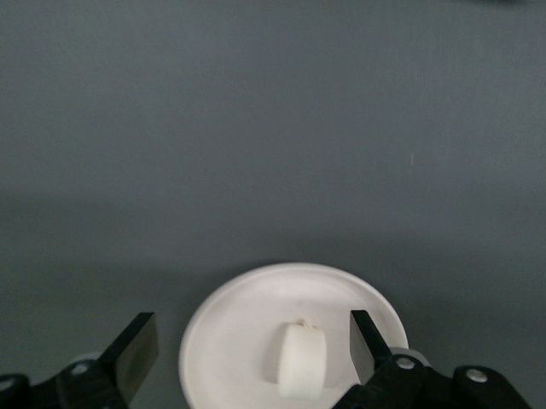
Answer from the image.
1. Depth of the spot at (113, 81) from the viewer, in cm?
26.3 centimetres
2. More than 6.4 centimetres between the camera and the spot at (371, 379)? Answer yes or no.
yes
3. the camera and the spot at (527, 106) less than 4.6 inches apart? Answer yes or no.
no
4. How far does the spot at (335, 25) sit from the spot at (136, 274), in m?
0.272 metres
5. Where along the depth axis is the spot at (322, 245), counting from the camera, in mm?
296 millimetres
